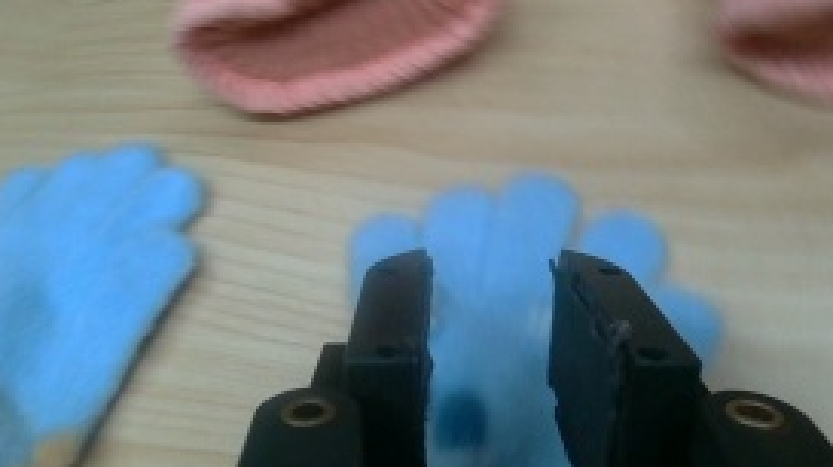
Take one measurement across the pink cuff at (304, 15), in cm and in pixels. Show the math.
Actual size ≈ 9.1 cm
Edge pixels: (178, 15), (495, 15)
Apparent size = 495 - 178 = 317 px
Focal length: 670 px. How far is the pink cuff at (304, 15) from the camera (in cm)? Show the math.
Distance = focal length * actual size / apparent size = 670 * 9.1 / 317 = 19.2 cm
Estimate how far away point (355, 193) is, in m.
0.190
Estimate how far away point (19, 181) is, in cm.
21.4
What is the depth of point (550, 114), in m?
0.192
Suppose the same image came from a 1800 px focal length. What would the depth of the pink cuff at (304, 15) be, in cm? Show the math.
Distance = focal length * actual size / apparent size = 1800 * 9.1 / 317 = 51.7 cm
